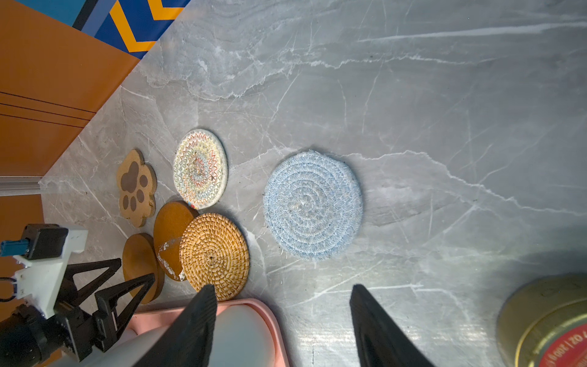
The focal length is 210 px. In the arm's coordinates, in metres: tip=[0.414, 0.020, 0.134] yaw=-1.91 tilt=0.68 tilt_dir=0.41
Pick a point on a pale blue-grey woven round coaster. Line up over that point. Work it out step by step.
Pale blue-grey woven round coaster: at (312, 202)
Where the gripper would land: (342, 235)
Offset right in the image ≈ -0.030 m
Offset up in the image ≈ 0.029 m
Image right, in the arm's axes = (cos(yaw), sin(yaw)) = (cos(-1.91), sin(-1.91)) = (-0.333, -0.943)
Image up, in the arm's axes = (-sin(yaw), cos(yaw)) = (0.943, -0.333)
Move = offset right * image right + offset up * image up = -0.030 * (-0.333, -0.943) + 0.029 * (0.943, -0.333) = (0.037, 0.019) m
Goal = tip + move = (0.414, 0.020) + (0.037, 0.019) = (0.451, 0.039) m
Distance to move = sqrt(0.037^2 + 0.019^2) = 0.042 m
Lined up before moving (within 0.02 m)? 0.042 >= 0.02, so no
